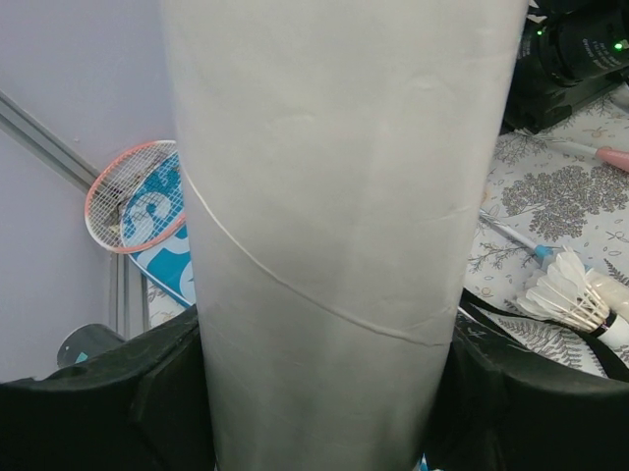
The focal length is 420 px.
Along the camera's viewing axis, pixel <443, 243> is 70 mm out.
Measured in 3D, the distance from pixel <516, 108> to pixel <249, 261> is 374 mm.
The depth of pixel <332, 411> is 79 mm.
For pixel <516, 108> versus pixel <96, 352>, closer to the camera is pixel <516, 108>.
The distance from the camera to pixel <249, 261> is 70 mm.
In the real scene, pixel <96, 352> and pixel <94, 53> are separated by 414 mm, point to point.
Looking through the camera, pixel <94, 53> is about 604 mm away.
Looking through the camera, pixel <543, 111> is about 375 mm away.
